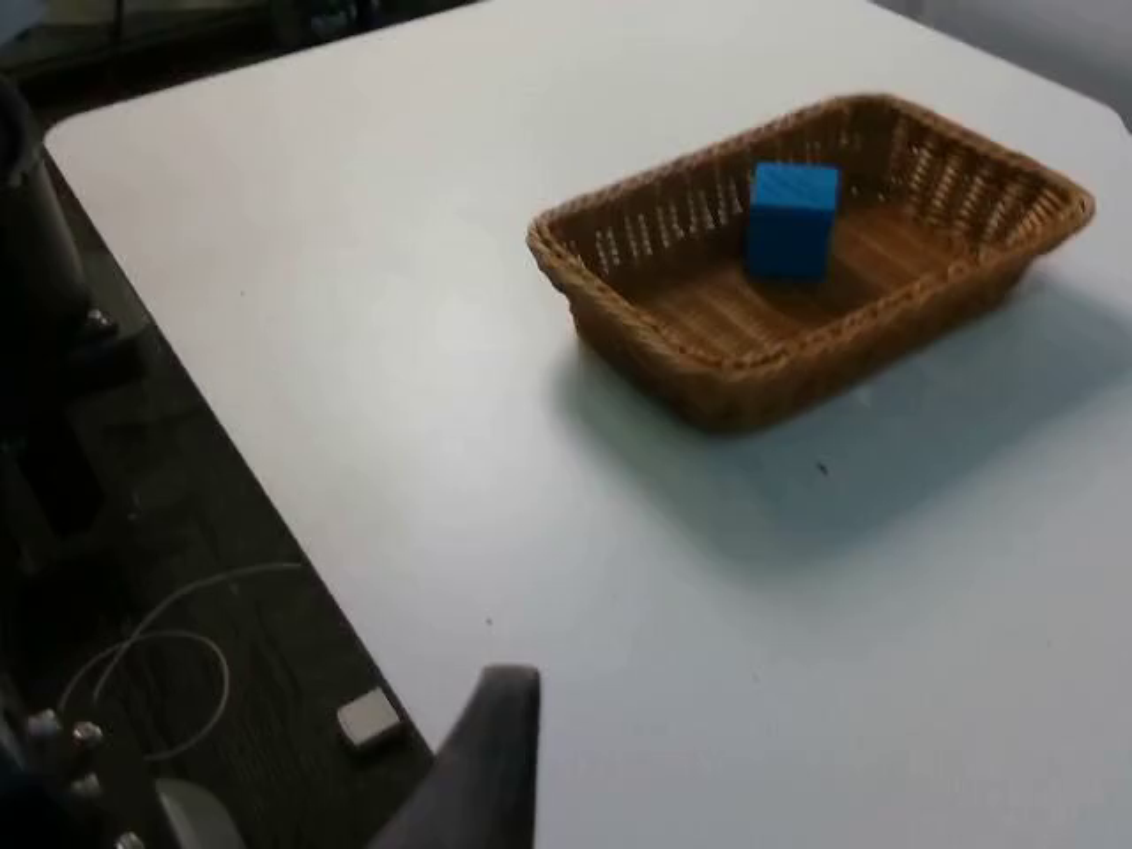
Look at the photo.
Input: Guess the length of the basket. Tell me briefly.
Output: around 29.3 centimetres
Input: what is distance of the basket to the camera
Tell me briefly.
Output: 55.4 centimetres or so.
